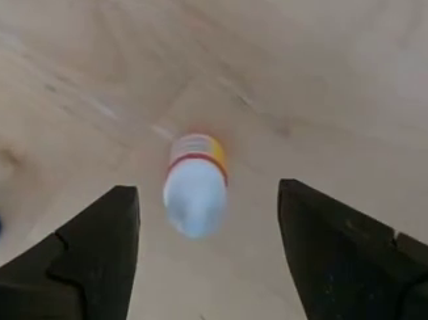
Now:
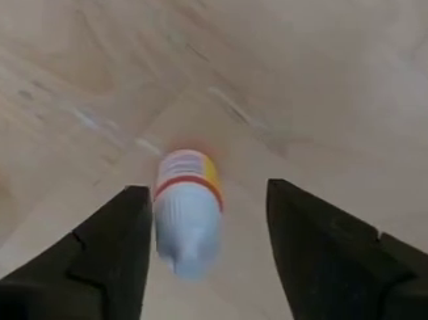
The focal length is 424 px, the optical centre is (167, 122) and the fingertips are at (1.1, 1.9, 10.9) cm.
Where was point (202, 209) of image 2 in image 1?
[209, 182]
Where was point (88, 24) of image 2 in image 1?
[106, 24]
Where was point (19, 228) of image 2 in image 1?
[47, 210]
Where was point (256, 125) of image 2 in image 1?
[260, 110]
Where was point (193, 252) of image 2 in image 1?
[201, 218]
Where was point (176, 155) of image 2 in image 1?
[186, 138]
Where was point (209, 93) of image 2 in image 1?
[217, 83]
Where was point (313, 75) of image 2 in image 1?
[311, 64]
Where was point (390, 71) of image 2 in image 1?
[383, 59]
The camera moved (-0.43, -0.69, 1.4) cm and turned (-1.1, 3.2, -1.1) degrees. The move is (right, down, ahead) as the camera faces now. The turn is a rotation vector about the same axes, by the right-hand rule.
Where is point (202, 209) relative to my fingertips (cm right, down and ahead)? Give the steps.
Same point in image 1: (209, 182)
Lens distortion: small
Corrected for the turn = (209, 182) rotated by (1.1, -3.2, 1.1) degrees = (184, 174)
Disparity in y = 174 - 209 = -35 px
Pixels from centre = 174 - 122 = 52 px
Depth = (focal length * move down - pixels from centre * move ahead) / disparity = (424 * (-0.69) - 52 * 1.4) / (-35) = (-292.56 - 72.8) / (-35) = -365.36 / (-35) = 10.4 cm
Right of the camera = (x - centre x) * depth / focal length = (202 - 167) * 10.4 / 424 = 0.9 cm
Down from the camera = (y - centre y) * depth / focal length = (209 - 122) * 10.4 / 424 = 2.1 cm
Offset = (right, down, depth) - fingertips = (0.9, 2.1, 10.4) - (1.1, 1.9, 10.9) = (-0.2, 0.2, -0.5) cm
Would the fingertips close on that exact spot? yes
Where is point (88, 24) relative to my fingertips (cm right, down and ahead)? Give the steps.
Same point in image 1: (106, 24)
Lens distortion: small
Corrected for the turn = (106, 24) rotated by (1.1, -3.2, 1.1) degrees = (83, 13)
Disparity in y = 13 - 24 = -11 px
Pixels from centre = 13 - 122 = -109 px
Depth = (focal length * move down - pixels from centre * move ahead) / disparity = (424 * (-0.69) - (-109) * 1.4) / (-11) = (-292.56 - (-152.6)) / (-11) = -139.96 / (-11) = 12.7 cm
Right of the camera = (x - centre x) * depth / focal length = (88 - 167) * 12.7 / 424 = -2.4 cm
Down from the camera = (y - centre y) * depth / focal length = (24 - 122) * 12.7 / 424 = -2.9 cm
Offset = (right, down, depth) - fingertips = (-2.4, -2.9, 12.7) - (1.1, 1.9, 10.9) = (-3.5, -4.8, 1.8) cm
Would the fingertips close on that exact spot? no
